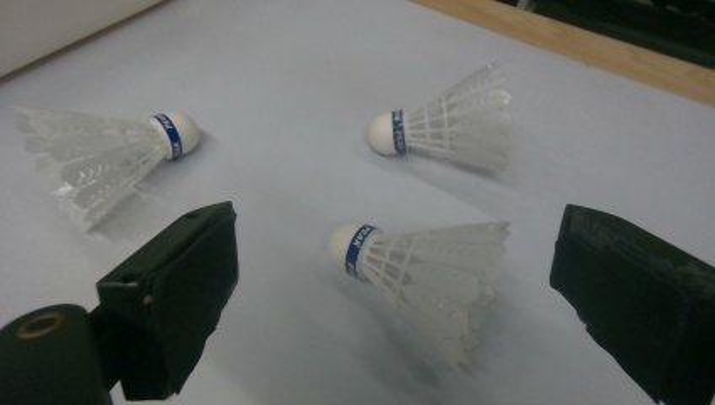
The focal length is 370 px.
**Estimate the distance that separates the white shuttlecock @ [422, 270] and the spot at [634, 252]. I need it in centimetres.**
8.5 cm

**The white shuttlecock @ [422, 270] vs the spot at [634, 252]: is the first one farther from the camera? Write 1 for yes and 0 for no.**
1

**Which object, the spot at [196, 113] or the spot at [201, 51], has more distance to the camera?**
The spot at [201, 51]

**I want to know how far the spot at [508, 179] is from the camera. I need it in centimetres.**
23.1 cm

**8.4 cm — is the spot at [247, 351] closer than that to the camera? Write 1 for yes and 0 for no.**
0

**Quick one: depth of the spot at [407, 188]? I need it in centimetres.**
22.3 cm

